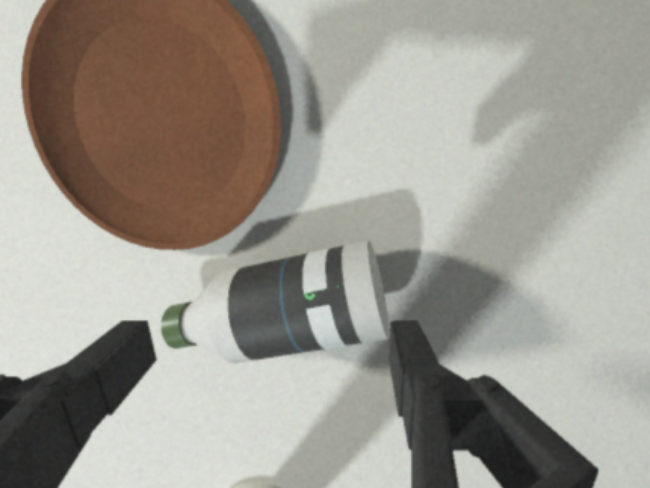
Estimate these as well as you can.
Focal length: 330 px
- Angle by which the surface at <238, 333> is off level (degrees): 3
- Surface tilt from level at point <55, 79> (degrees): 22
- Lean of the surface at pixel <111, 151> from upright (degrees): 90
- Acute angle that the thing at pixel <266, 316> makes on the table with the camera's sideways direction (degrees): 15
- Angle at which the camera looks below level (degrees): 71
